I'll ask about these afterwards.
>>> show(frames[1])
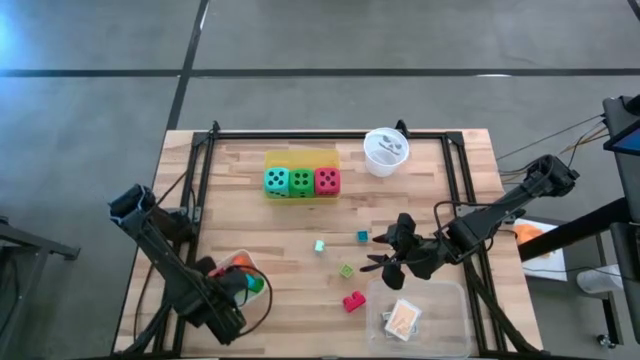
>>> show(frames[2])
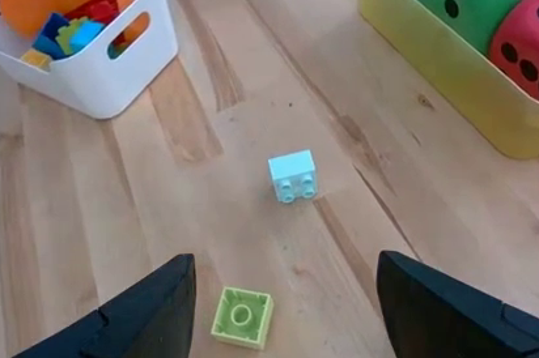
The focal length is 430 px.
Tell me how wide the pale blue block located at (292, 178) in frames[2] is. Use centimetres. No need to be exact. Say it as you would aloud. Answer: Three centimetres
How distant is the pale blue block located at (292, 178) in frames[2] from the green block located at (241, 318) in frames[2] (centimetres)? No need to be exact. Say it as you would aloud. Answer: Eleven centimetres
